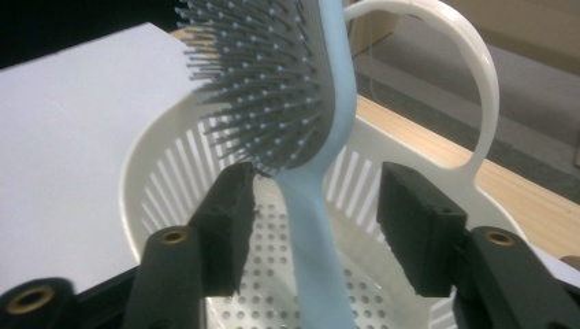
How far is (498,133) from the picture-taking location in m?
1.333

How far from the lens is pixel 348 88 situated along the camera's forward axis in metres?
0.085

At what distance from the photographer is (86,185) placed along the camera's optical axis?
235mm

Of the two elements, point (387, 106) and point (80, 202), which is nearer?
point (80, 202)

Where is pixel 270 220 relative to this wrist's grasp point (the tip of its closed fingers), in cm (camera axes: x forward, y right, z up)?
(10.6, -2.3, -3.4)

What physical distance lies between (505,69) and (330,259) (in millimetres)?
2112

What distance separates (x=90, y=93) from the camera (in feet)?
1.017

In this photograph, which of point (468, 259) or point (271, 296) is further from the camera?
point (271, 296)

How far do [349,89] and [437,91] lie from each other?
5.459 feet

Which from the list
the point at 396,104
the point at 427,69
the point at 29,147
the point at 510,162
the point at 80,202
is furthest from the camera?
the point at 427,69

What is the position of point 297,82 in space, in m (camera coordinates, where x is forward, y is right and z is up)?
(0.085, 0.002, 0.023)

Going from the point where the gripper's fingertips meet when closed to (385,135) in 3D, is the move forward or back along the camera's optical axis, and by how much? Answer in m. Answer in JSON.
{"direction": "forward", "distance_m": 0.030}

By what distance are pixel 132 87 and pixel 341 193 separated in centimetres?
26.6

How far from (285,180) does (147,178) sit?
0.071m

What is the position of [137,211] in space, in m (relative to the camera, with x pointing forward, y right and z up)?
(0.116, -0.059, -0.019)

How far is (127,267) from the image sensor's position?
0.194 meters

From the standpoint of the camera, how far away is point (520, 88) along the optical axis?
5.206ft

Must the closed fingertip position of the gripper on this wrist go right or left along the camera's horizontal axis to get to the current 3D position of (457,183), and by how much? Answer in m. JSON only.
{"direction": "right", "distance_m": 0.062}

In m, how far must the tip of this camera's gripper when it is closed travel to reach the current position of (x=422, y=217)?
0.047

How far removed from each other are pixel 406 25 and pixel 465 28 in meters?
2.200

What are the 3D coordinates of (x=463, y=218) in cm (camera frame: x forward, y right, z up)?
(6.8, 4.0, -1.2)

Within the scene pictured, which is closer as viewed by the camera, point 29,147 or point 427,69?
point 29,147

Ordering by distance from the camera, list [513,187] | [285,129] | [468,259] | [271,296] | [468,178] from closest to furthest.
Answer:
[468,259] → [285,129] → [468,178] → [271,296] → [513,187]

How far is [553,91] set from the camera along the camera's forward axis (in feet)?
5.199

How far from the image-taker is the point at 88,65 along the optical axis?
344 millimetres

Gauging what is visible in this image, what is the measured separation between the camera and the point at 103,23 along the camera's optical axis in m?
0.620

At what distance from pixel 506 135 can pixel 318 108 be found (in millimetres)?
1583
